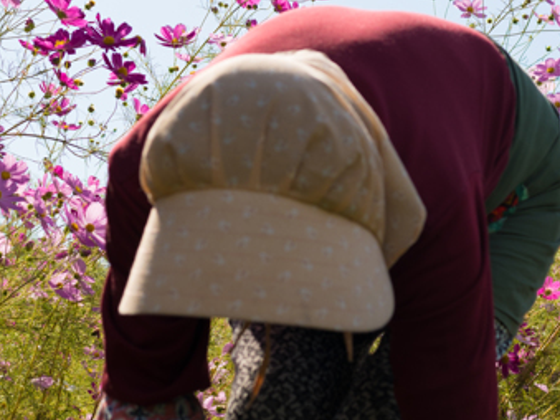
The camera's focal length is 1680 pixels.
Q1. i need the depth for the beige sun hat with neck flap near <273, 200>
Give it in m.
A1. The range from the camera to the beige sun hat with neck flap near <273, 200> is 1.50 m.

Q2. camera to the spot at pixel <537, 146> longer than camera to the spot at pixel <448, 293>?
A2. yes

Q3. From the camera's point of view, is the hat brim near <260, 263> more than 4 m away?
A3. no

